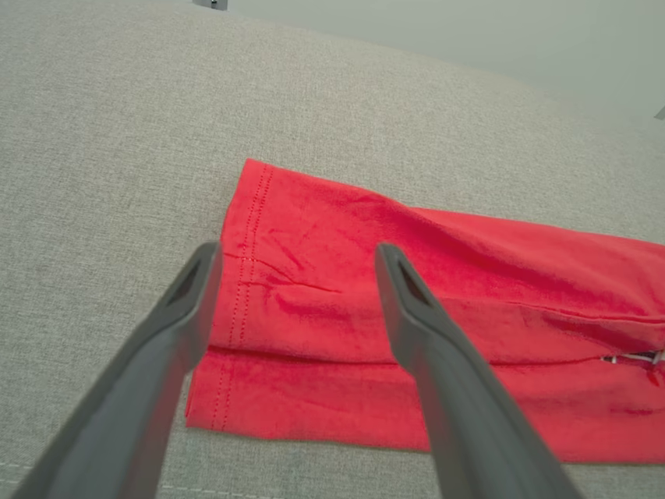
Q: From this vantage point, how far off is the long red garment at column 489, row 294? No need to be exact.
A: ~226 mm
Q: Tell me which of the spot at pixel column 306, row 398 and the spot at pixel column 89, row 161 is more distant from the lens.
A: The spot at pixel column 89, row 161
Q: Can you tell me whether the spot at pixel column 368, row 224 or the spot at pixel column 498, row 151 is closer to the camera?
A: The spot at pixel column 368, row 224
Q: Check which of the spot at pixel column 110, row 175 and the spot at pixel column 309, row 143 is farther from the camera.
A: The spot at pixel column 309, row 143
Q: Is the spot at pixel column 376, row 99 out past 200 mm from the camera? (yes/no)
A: Yes
